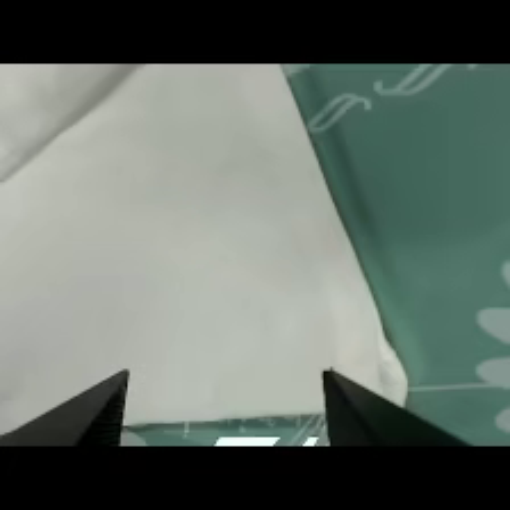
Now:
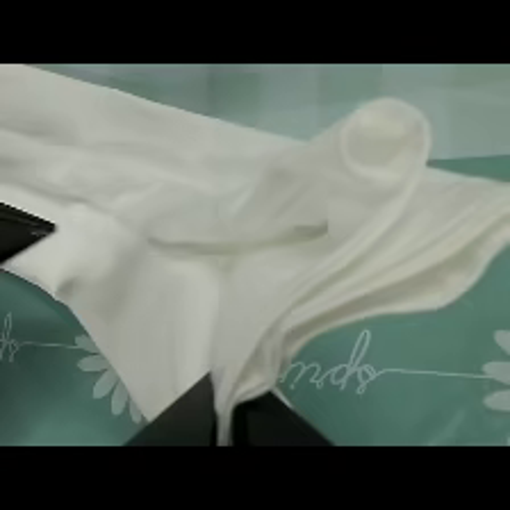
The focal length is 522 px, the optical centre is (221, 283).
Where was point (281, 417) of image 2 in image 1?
on the gripper
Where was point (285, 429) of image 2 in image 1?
on the gripper
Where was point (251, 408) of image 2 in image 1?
on the gripper
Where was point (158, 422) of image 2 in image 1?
on the gripper
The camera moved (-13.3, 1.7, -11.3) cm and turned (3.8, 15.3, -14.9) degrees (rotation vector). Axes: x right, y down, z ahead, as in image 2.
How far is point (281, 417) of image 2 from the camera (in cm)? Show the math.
Match in image 1: it moves with the camera, so can't triangulate
Depth by eye: about 14.9 cm
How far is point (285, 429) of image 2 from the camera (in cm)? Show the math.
Match in image 1: it moves with the camera, so can't triangulate
Depth by eye: about 14.1 cm
